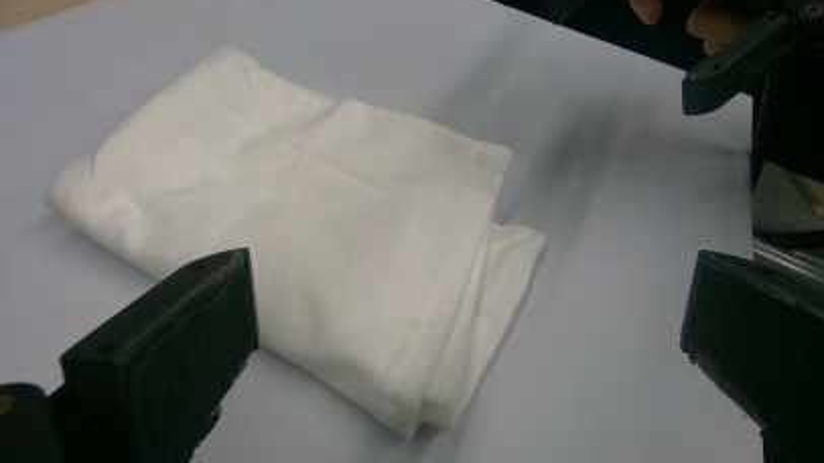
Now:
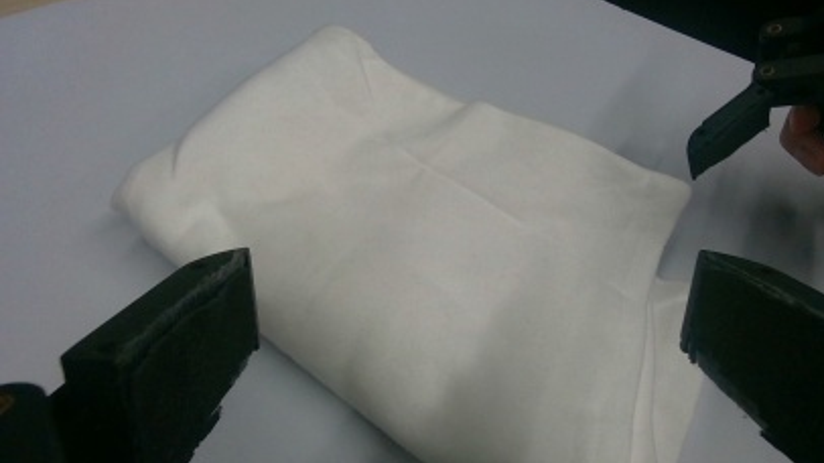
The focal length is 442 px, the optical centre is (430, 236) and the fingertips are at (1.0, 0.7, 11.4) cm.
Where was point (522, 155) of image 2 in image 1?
[380, 138]
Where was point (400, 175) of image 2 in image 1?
[282, 162]
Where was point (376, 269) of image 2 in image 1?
[259, 232]
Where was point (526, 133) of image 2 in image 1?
[383, 120]
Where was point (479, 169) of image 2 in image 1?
[346, 152]
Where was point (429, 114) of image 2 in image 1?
[306, 112]
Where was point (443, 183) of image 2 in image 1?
[317, 165]
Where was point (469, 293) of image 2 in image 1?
[333, 245]
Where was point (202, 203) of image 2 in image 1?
[118, 195]
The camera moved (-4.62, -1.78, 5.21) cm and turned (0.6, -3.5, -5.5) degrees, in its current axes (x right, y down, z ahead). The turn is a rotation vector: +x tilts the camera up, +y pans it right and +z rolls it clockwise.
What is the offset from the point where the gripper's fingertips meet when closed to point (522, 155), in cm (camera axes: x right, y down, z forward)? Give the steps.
In image 1: (380, 138)
Lens distortion: small
Without the rotation = (380, 138) rotated by (-0.6, 3.5, 5.5) degrees = (417, 140)
Parallax in x = 417 - 522 = -105 px
Pixels from centre = 417 - 430 = -13 px
Depth = (focal length * move right - pixels from centre * move ahead) / parallax = (442 * (-4.62) - (-13) * 5.21) / (-105) = (-2042.04 - (-67.73)) / (-105) = -1974.31 / (-105) = 18.8 cm
Right of the camera = (x - centre x) * depth / focal length = (522 - 430) * 18.8 / 442 = 3.9 cm
Down from the camera = (y - centre y) * depth / focal length = (155 - 236) * 18.8 / 442 = -3.4 cm
From the fingertips = (right, down, depth) - fingertips = (3.9, -3.4, 18.8) - (1.0, 0.7, 11.4) = (2.9, -4.1, 7.4) cm
Between the fingers? no
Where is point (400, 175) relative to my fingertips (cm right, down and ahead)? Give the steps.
In image 1: (282, 162)
Lens distortion: small
Without the rotation = (282, 162) rotated by (-0.6, 3.5, 5.5) degrees = (319, 156)
Parallax in x = 319 - 400 = -81 px
Pixels from centre = 319 - 430 = -111 px
Depth = (focal length * move right - pixels from centre * move ahead) / parallax = (442 * (-4.62) - (-111) * 5.21) / (-81) = (-2042.04 - (-578.31)) / (-81) = -1463.73 / (-81) = 18.1 cm
Right of the camera = (x - centre x) * depth / focal length = (400 - 430) * 18.1 / 442 = -1.2 cm
Down from the camera = (y - centre y) * depth / focal length = (175 - 236) * 18.1 / 442 = -2.5 cm
From the fingertips = (right, down, depth) - fingertips = (-1.2, -2.5, 18.1) - (1.0, 0.7, 11.4) = (-2.2, -3.2, 6.7) cm
Between the fingers? no
